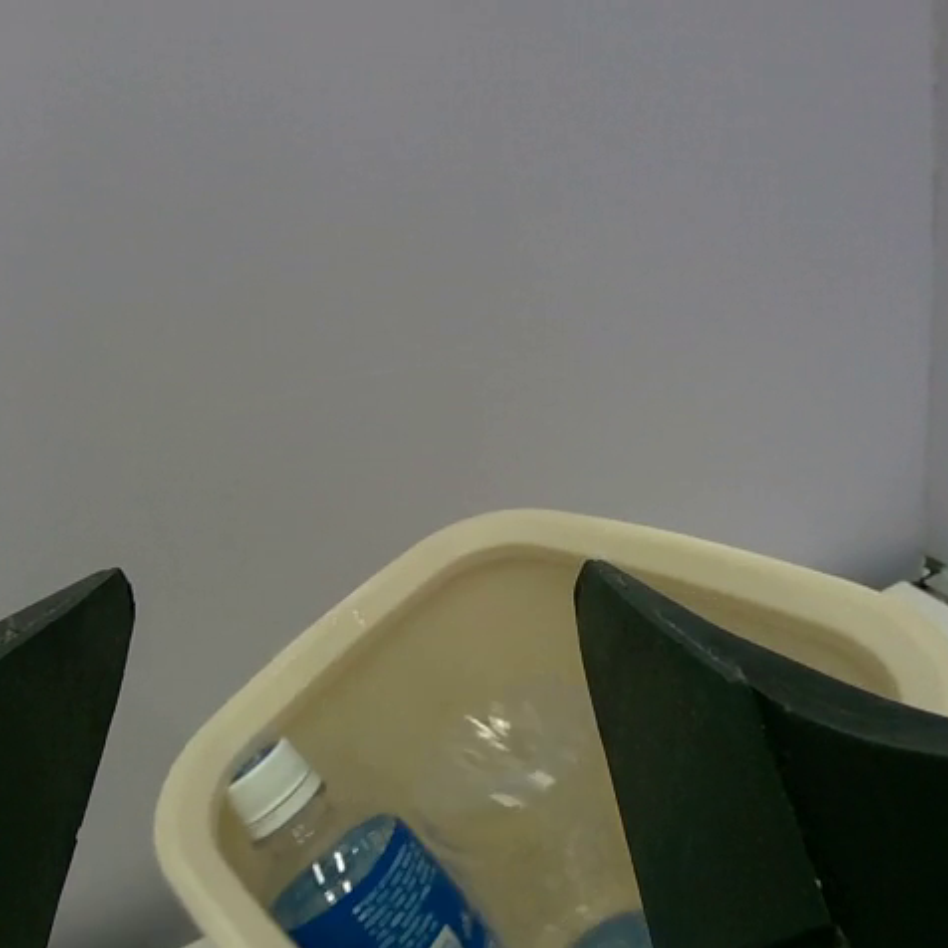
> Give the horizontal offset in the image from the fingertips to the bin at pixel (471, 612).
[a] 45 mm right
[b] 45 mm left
a
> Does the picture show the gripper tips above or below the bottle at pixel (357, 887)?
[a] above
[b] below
a
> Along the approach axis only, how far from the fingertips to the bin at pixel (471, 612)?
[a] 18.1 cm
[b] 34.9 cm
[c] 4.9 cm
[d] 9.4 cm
d
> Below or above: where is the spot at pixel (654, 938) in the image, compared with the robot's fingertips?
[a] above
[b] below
b
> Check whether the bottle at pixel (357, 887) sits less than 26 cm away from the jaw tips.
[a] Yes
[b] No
a
